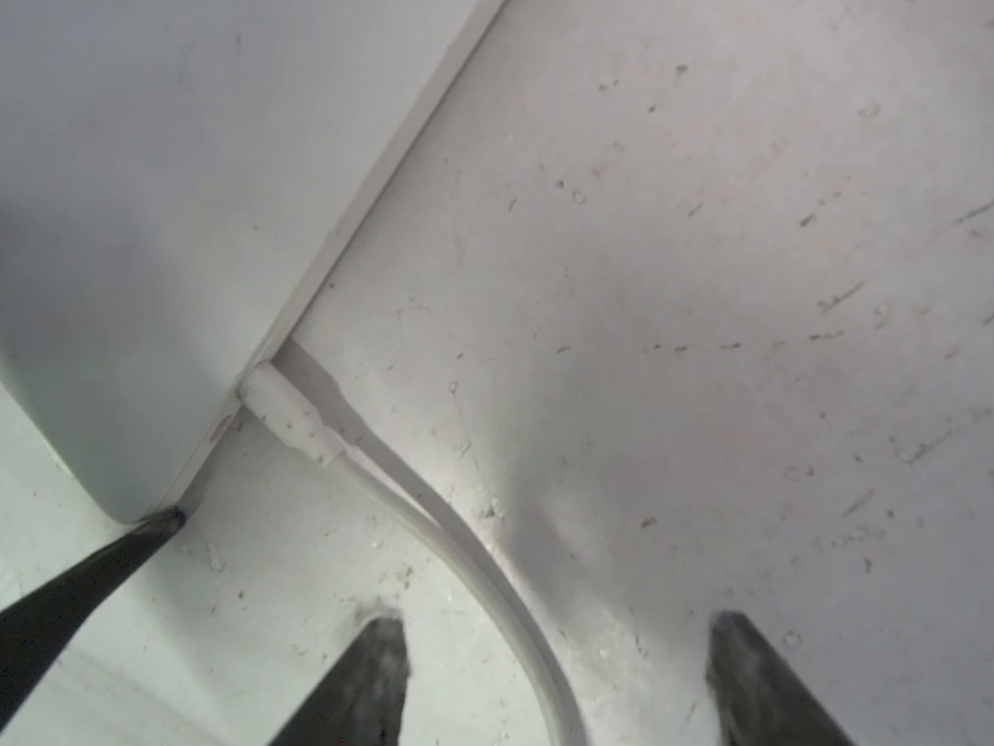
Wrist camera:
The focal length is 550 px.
- fingertip advance needed to reach the charger plug at pixel (x=287, y=409): 49 mm
- fingertip advance needed to reach the laptop at pixel (x=77, y=69): 84 mm
- Hand cam up/down from the gripper axis for the charger plug at pixel (x=287, y=409): up
- required lateral move for the laptop at pixel (x=77, y=69): left
- the charger plug at pixel (x=287, y=409) L/R of the fingertips: left
